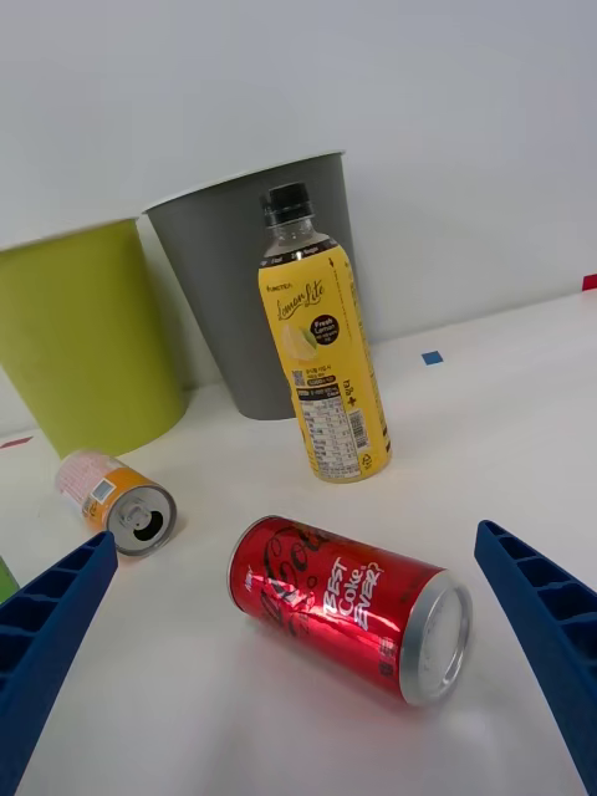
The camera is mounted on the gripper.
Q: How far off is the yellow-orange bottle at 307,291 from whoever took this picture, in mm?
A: ~306 millimeters
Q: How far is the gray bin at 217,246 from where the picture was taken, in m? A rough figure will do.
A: ~0.43 meters
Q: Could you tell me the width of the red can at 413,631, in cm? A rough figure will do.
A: ~5 centimeters
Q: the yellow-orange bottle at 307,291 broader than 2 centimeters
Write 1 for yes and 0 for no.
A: 1
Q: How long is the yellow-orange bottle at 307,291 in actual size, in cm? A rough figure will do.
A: ~21 centimeters
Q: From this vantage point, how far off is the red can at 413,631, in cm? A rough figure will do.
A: ~18 centimeters
